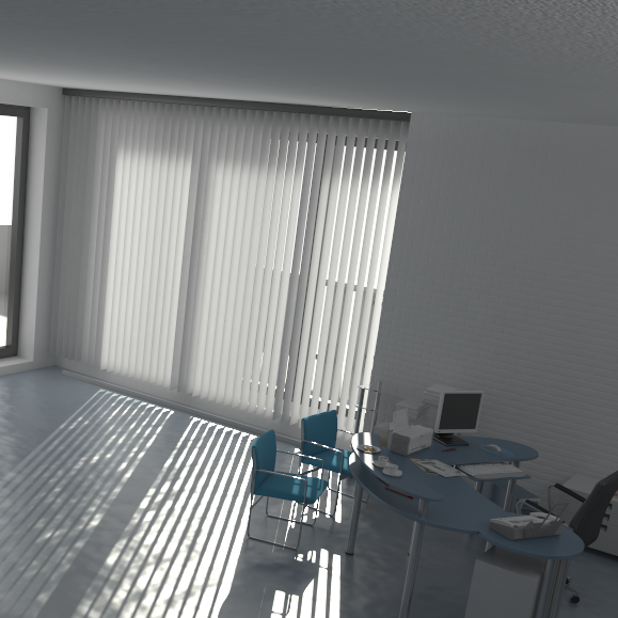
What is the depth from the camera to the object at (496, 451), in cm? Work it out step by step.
Edges: (479, 445), (513, 456)
True size across the view: about 27.1 cm
Apparent size = sqrt((513 - 479)^2 + (456 - 445)^2) = 36 px
Focal length: about 950 px
Depth = focal length * true size / apparent size = 950 * 27.1 / 36 = 715.1 cm
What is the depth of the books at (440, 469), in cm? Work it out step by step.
Edges: (411, 460), (462, 476)
True size across the view: about 37.4 cm
Apparent size = sqrt((462 - 411)^2 + (476 - 460)^2) = 53 px
Depth = focal length * true size / apparent size = 950 * 37.4 / 53 = 670.4 cm
